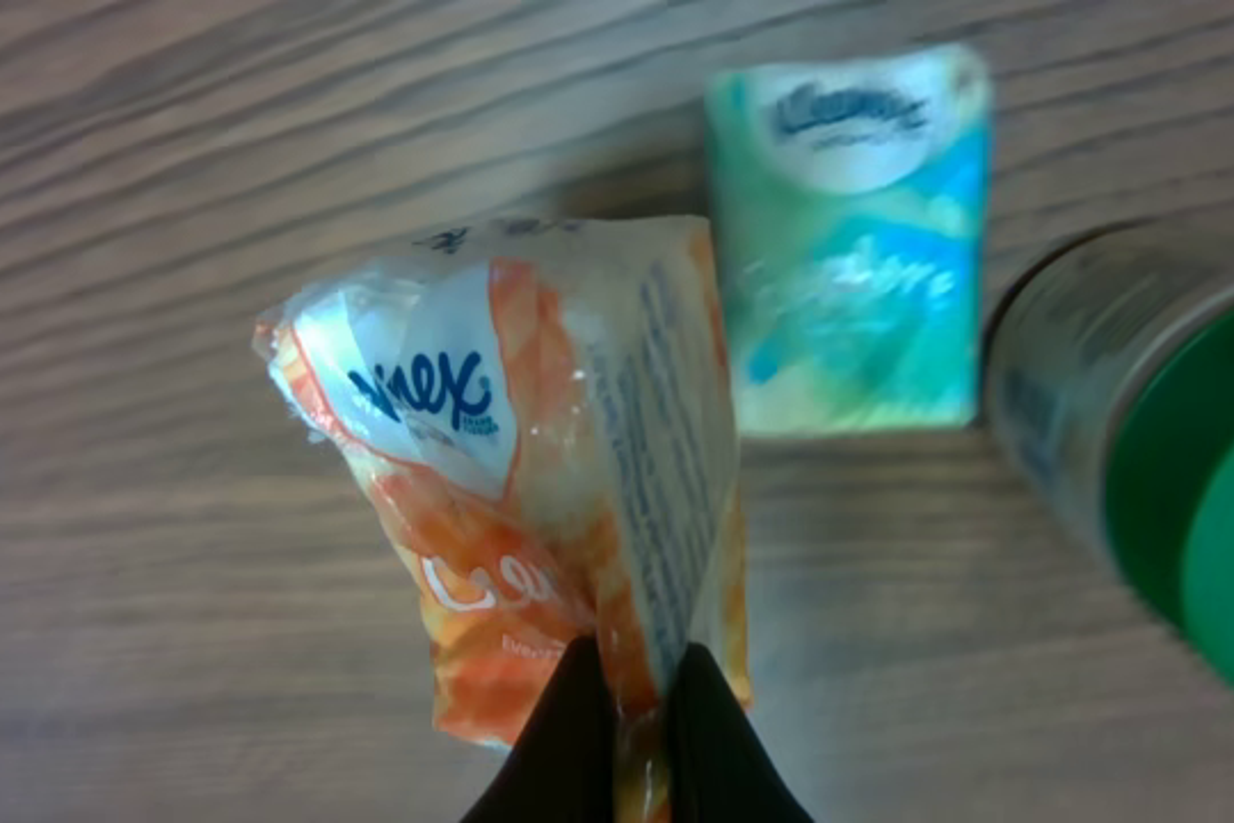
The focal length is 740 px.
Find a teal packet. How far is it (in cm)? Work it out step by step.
Pixel: (846, 140)
Opposite edges: (845, 61), (873, 428)
Apparent size = √((873 - 845)² + (428 - 61)²) = 368 px
True size ≈ 7.1 cm
Distance = focal length × true size / apparent size = 740 × 7.1 / 368 = 14.3 cm
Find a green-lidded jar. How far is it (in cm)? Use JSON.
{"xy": [1194, 357], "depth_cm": 11.2}
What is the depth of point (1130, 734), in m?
0.211
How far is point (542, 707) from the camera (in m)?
0.074
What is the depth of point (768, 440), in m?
0.190
